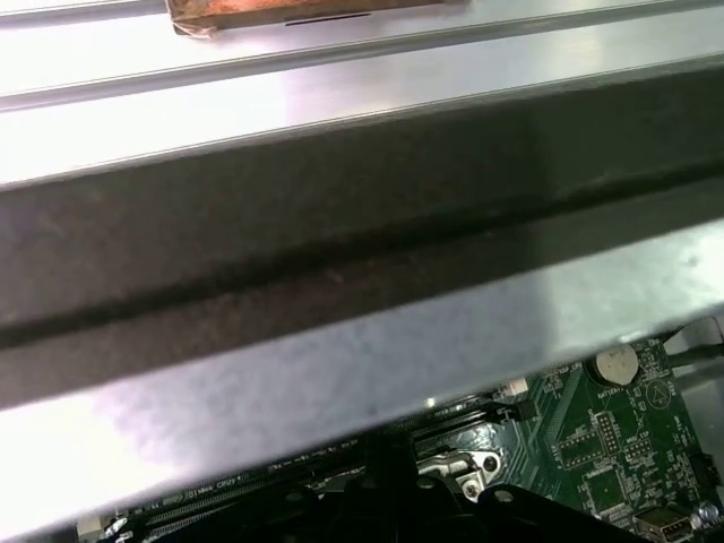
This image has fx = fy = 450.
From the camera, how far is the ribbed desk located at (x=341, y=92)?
Around 21.9 centimetres.

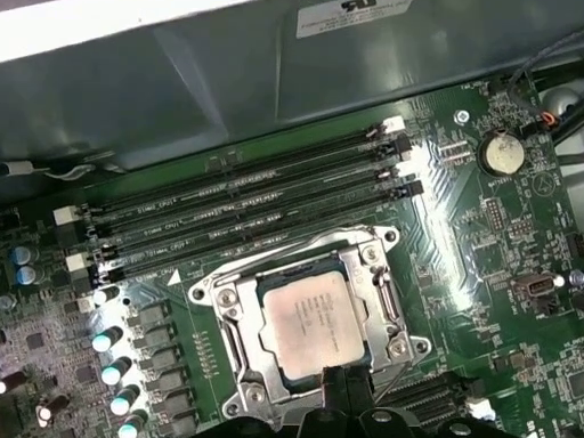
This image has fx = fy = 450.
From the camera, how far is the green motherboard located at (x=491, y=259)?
Around 22.2 centimetres.

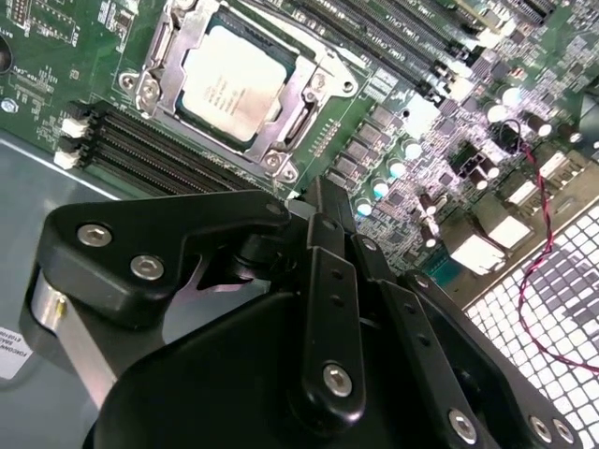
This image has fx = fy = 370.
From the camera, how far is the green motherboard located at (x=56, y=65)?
Around 18.5 centimetres.

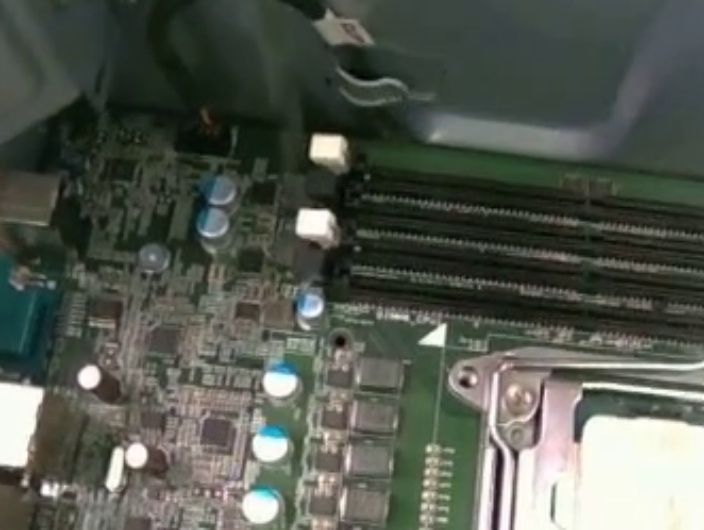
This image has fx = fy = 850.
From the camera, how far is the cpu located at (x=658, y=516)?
Around 18.8 centimetres.

